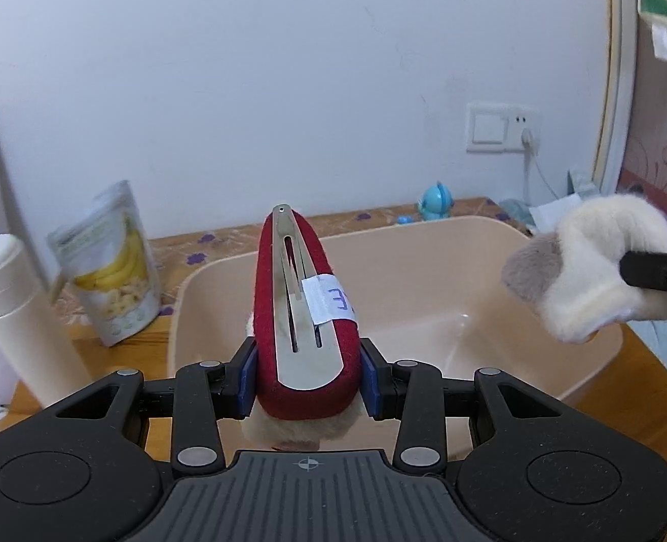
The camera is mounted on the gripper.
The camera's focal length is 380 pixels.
Operator: How far into the scene is the surface at <518, 326>, counting from the camera?
Robot: 33.2cm
Operator: How far into the scene is the surface at <85, 298>, counting from the camera?
Robot: 33.3cm
Operator: How far into the scene is the surface at <532, 92>, counting from the camera?
Robot: 58.2cm
Operator: How far into the scene is the surface at <262, 388>, counting from the camera?
Robot: 12.3cm
Operator: How far into the scene is the surface at <157, 494>, counting from the camera?
Robot: 4.9cm
Operator: How far into the scene is the surface at <417, 185>, counting from the camera?
Robot: 63.4cm
Operator: What's the distance from my viewpoint to the surface at <196, 194>?
Robot: 54.8cm
